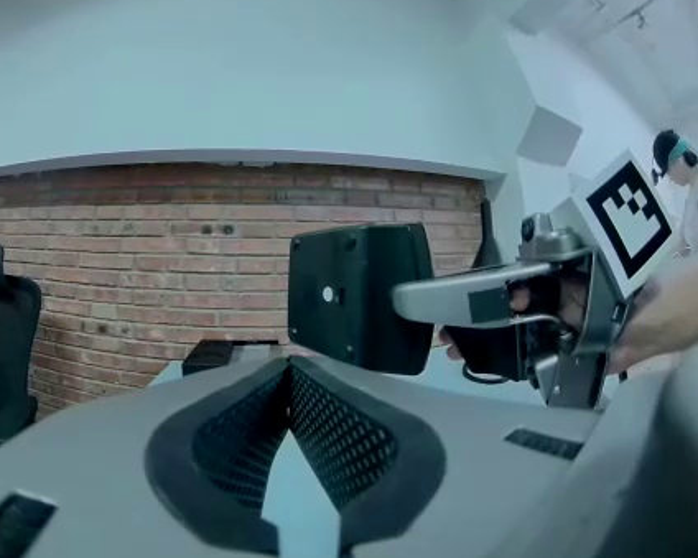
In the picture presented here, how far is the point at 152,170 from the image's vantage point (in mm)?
594

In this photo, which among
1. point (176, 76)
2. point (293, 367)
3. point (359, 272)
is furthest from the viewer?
point (176, 76)

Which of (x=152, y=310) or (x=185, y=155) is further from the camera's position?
(x=152, y=310)

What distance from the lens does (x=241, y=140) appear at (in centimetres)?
57.0

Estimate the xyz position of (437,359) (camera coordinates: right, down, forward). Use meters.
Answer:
(0.290, 0.265, 0.822)

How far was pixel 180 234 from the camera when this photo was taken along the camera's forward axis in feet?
2.120

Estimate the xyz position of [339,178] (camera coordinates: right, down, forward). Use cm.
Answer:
(-2.2, -34.0, 80.3)

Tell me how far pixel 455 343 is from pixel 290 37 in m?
0.989

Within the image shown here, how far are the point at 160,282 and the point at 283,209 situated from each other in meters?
0.464

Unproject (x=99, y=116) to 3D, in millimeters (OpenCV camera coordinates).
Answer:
(-748, -483, 409)

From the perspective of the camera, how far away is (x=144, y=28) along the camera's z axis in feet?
1.333

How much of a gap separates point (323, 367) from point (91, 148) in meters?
0.897

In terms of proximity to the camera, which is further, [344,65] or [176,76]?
[344,65]

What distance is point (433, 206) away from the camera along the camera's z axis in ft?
3.036

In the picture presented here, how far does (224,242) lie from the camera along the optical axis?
2.279ft

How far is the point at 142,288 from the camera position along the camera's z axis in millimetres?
616

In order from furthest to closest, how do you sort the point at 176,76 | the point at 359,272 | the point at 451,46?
the point at 451,46, the point at 176,76, the point at 359,272

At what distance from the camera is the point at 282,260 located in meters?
0.756

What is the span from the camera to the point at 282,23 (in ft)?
1.892

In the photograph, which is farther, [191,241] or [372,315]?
[191,241]

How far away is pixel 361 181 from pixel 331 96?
0.999 ft

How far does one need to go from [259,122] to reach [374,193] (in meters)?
0.454

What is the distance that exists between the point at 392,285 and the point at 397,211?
0.737m
